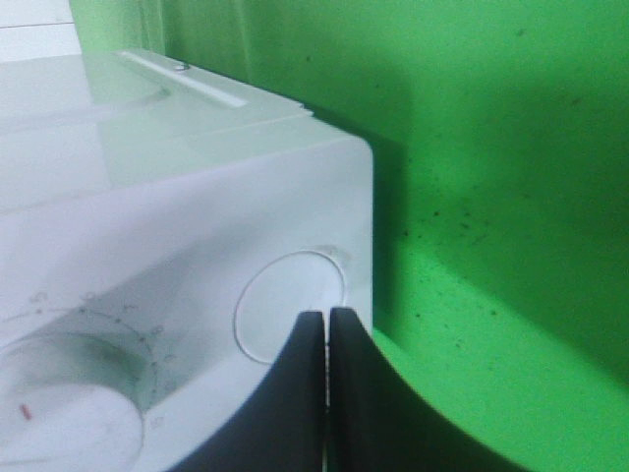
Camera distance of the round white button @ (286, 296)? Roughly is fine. Somewhere near 0.13 m.
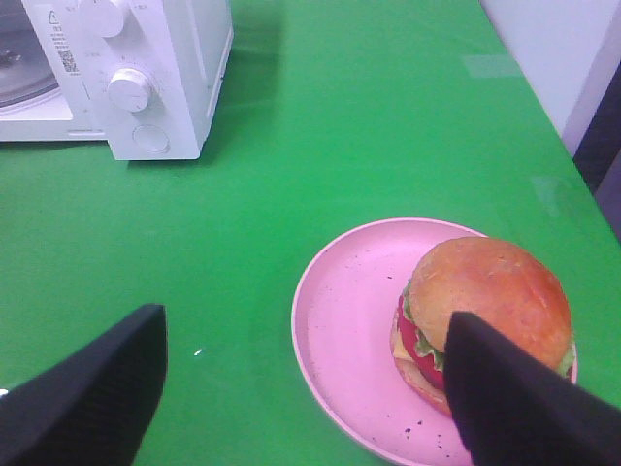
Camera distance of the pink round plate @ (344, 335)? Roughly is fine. Somewhere near 0.39 m.
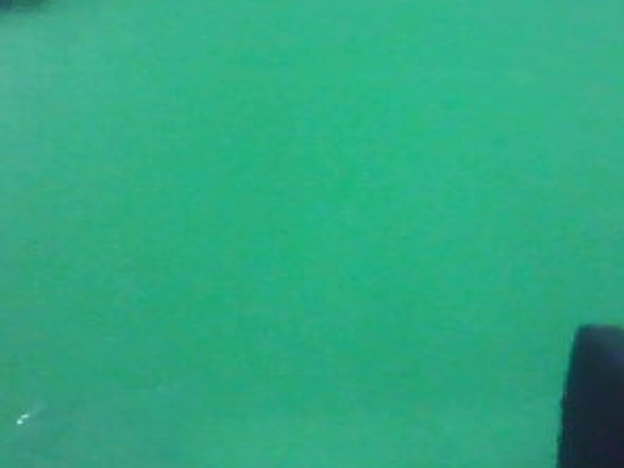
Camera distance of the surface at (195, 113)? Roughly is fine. Somewhere near 0.48 m.
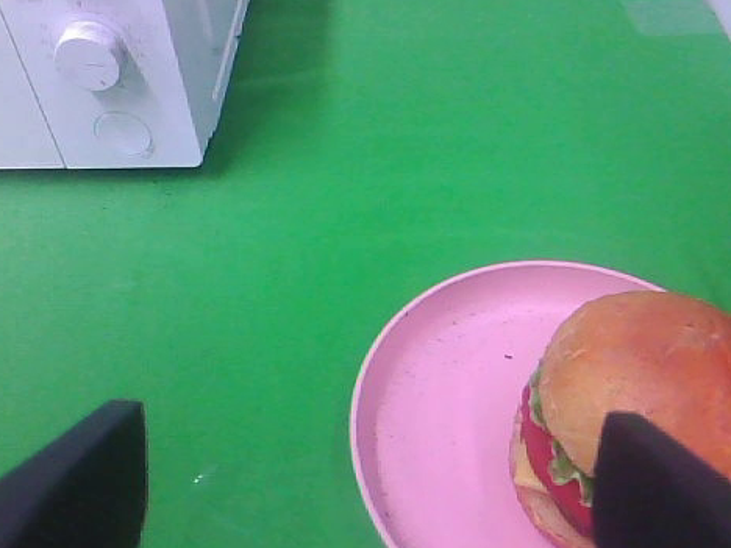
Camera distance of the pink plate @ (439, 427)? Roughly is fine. Somewhere near 0.40 m.
